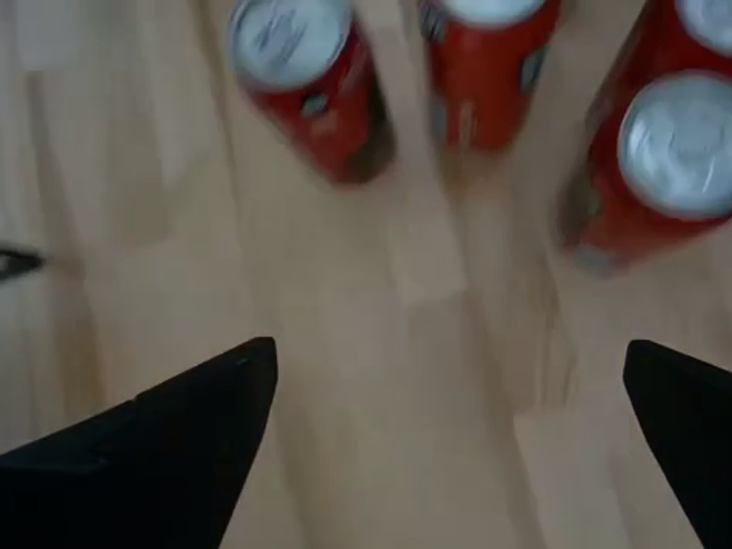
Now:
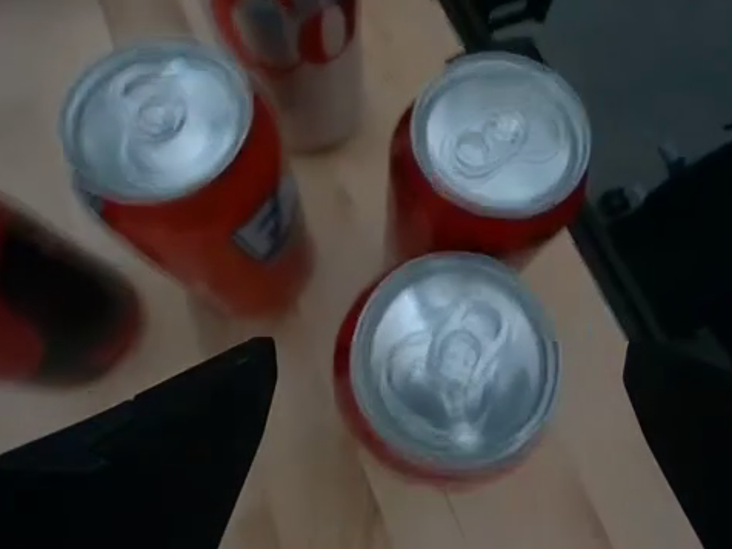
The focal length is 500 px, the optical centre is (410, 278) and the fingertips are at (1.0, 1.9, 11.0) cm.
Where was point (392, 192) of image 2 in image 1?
[631, 45]
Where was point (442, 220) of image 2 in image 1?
[682, 57]
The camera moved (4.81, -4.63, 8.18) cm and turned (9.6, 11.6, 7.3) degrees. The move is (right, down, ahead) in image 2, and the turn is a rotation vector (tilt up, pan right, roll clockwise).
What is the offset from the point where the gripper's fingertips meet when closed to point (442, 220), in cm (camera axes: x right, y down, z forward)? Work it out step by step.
In image 1: (682, 57)
Lens distortion: small
Corrected for the turn = (682, 57) rotated by (-9.6, -11.6, -7.3) degrees = (531, 141)
Disparity in x = 531 − 442 = 89 px
Pixels from centre = 531 − 410 = 121 px
Depth = (focal length × move right − pixels from centre × move ahead) / disparity = (500 × 4.81 − 121 × 8.18) / 89 = (2405 − 989.78) / 89 = 1415.22 / 89 = 15.9 cm
Right of the camera = (x − centre x) × depth / focal length = (442 − 410) × 15.9 / 500 = 1.0 cm
Down from the camera = (y − centre y) × depth / focal length = (220 − 278) × 15.9 / 500 = -1.8 cm
Offset = (right, down, depth) − fingertips = (1.0, -1.8, 15.9) − (1.0, 1.9, 11.0) = (0.0, -3.7, 4.9) cm
If I closed now, would that point be between the fingertips? no
